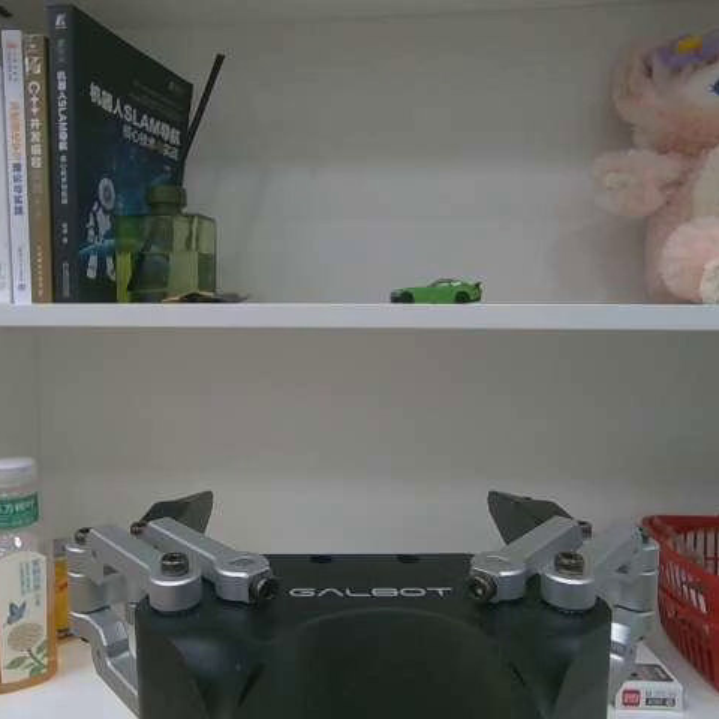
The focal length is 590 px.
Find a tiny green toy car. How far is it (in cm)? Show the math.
Location: (433, 291)
Opposite edges: (393, 291), (483, 291)
Apparent size = 483 - 393 = 90 px
Actual size: about 8.0 cm
Distance = focal length * actual size / apparent size = 590 * 8.0 / 90 = 52.4 cm
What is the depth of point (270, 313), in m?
0.452
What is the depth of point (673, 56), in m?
0.563
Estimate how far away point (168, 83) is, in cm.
63.9
